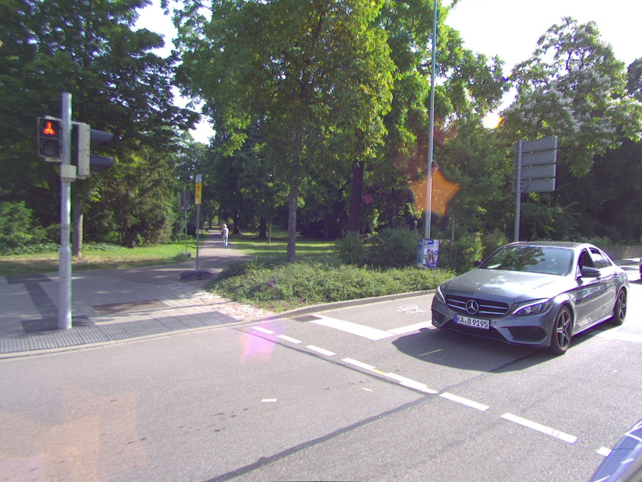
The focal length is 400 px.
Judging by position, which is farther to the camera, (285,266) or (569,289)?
(285,266)

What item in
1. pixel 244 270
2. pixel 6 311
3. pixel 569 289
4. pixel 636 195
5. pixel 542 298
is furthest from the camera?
pixel 636 195

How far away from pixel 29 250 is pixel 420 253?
1631 cm

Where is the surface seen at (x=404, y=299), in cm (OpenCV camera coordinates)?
(190, 129, 912)

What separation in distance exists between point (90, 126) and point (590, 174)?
2798 cm

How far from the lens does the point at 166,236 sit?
2577cm

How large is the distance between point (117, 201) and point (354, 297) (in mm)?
17458

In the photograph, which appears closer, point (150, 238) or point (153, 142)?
point (153, 142)

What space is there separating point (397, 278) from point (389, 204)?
75.1 feet

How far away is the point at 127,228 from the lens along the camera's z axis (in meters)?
23.3

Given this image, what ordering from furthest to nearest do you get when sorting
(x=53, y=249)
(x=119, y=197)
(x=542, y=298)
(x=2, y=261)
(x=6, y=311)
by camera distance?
(x=119, y=197) > (x=53, y=249) > (x=2, y=261) > (x=6, y=311) > (x=542, y=298)

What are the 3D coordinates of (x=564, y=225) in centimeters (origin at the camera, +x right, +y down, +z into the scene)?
(1306, -79, 2149)

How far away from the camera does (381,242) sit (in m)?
14.2

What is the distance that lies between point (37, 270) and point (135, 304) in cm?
754

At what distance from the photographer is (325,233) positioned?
51.4m

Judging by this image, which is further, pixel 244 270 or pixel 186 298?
pixel 244 270

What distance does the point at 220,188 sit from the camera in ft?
139

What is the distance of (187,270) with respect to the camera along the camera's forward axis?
13091 millimetres

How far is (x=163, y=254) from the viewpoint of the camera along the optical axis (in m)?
18.8

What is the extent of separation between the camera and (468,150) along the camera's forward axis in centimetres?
1513

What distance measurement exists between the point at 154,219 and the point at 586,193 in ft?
87.3

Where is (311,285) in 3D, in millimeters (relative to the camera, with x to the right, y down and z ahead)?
(-221, 949, 8766)

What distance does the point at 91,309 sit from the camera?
7.36 meters
